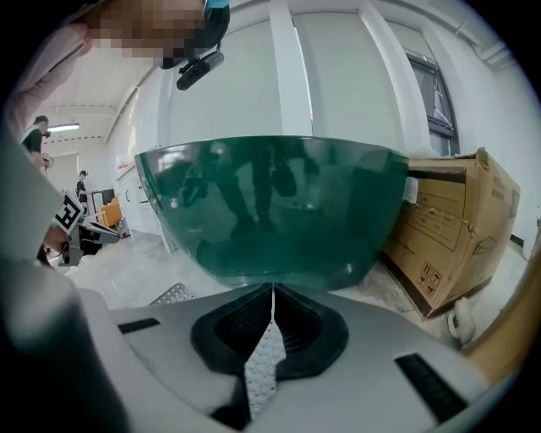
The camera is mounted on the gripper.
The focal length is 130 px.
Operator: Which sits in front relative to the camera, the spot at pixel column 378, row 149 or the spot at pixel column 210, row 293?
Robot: spot at pixel column 378, row 149
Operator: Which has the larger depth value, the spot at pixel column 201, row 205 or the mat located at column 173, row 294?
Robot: mat located at column 173, row 294
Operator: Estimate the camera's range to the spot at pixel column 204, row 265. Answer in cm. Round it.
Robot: 48
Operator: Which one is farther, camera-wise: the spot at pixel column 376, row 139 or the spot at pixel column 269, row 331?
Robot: spot at pixel column 376, row 139
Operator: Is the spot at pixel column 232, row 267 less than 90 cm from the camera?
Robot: yes
